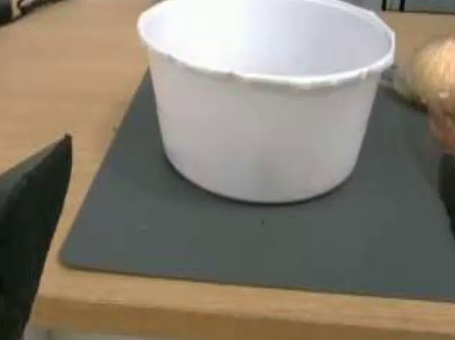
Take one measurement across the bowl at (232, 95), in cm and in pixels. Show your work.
Actual span ≈ 18.1 cm
Edges: (154, 95), (375, 95)
Span in pixels = 375 - 154 = 221 px
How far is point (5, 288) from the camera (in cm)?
9.4
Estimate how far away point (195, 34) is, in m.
0.512
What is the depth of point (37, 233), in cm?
11.0
